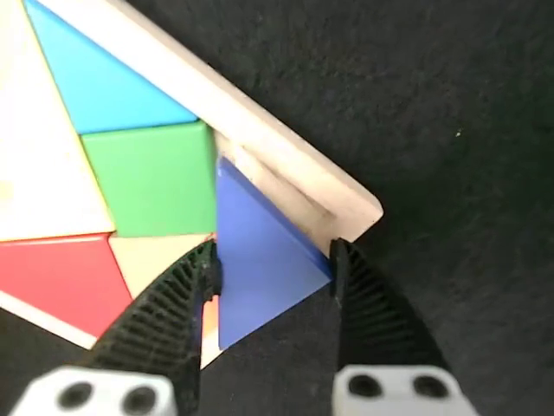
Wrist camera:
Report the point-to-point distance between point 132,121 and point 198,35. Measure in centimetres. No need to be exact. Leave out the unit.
3
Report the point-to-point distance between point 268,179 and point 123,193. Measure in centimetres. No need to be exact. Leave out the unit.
4
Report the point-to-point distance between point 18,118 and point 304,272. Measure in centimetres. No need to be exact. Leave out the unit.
9
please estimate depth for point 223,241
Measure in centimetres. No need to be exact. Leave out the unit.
12
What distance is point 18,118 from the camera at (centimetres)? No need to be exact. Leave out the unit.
11
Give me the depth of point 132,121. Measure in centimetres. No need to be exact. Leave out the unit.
11
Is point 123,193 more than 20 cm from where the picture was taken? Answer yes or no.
No
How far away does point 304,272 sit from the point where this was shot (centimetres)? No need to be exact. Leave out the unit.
12
